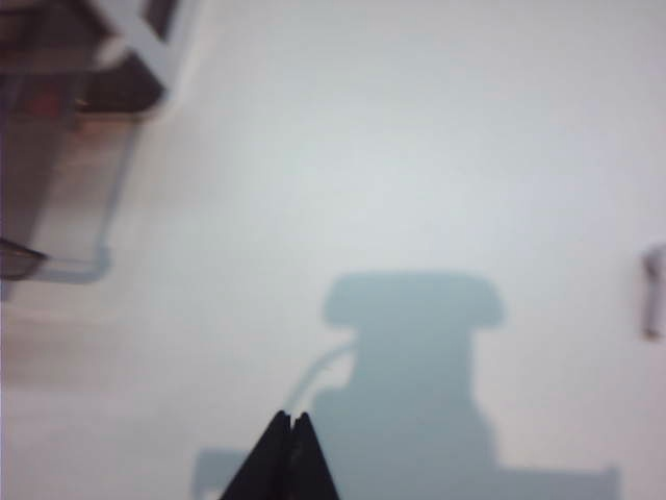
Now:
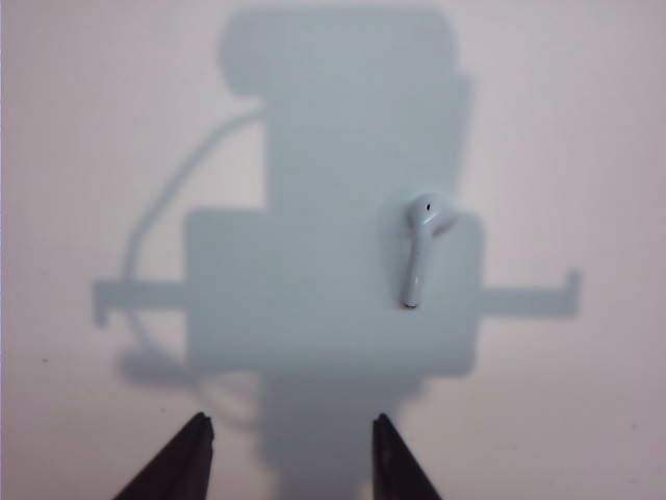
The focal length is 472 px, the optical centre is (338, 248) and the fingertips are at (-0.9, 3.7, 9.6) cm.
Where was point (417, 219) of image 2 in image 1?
[661, 268]
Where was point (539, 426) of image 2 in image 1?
out of view
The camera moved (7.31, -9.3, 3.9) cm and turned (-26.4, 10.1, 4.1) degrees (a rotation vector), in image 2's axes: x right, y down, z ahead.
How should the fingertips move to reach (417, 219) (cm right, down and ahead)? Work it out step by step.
Match in image 1: (661, 268)
Lens distortion: small
Without the rotation = (661, 268) rotated by (26.4, -10.1, -4.1) degrees = (567, 26)
Parallax in y = 26 - 219 = -193 px
Pixels from centre = 26 - 248 = -222 px
Depth = (focal length × move down - pixels from centre × move ahead) / parallax = (472 × (-9.3) - (-222) × 3.9) / (-193) = (-4389.6 - (-865.8)) / (-193) = -3523.8 / (-193) = 18.3 cm
Right of the camera = (x - centre x) × depth / focal length = (417 - 338) × 18.3 / 472 = 3.1 cm
Down from the camera = (y - centre y) × depth / focal length = (219 - 248) × 18.3 / 472 = -1.1 cm
From the fingertips = (right, down, depth) - fingertips = (3.1, -1.1, 18.3) - (-0.9, 3.7, 9.6) = (4.0, -4.8, 8.7) cm
Would closing now pinch that exact spot? no
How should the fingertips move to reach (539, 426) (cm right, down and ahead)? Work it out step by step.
Match in image 1: out of view, so can't triangulate
Depth ≈ 19.3 cm
Right of the camera = (x - centre x) × depth / focal length = (539 - 338) × 19.3 / 472 = 8.2 cm
Down from the camera = (y - centre y) × depth / focal length = (426 - 248) × 19.3 / 472 = 7.3 cm
From the fingertips = (right, down, depth) - fingertips = (8.2, 7.3, 19.3) - (-0.9, 3.7, 9.6) = (9.1, 3.6, 9.7) cm
Would closing now pinch that exact spot? no
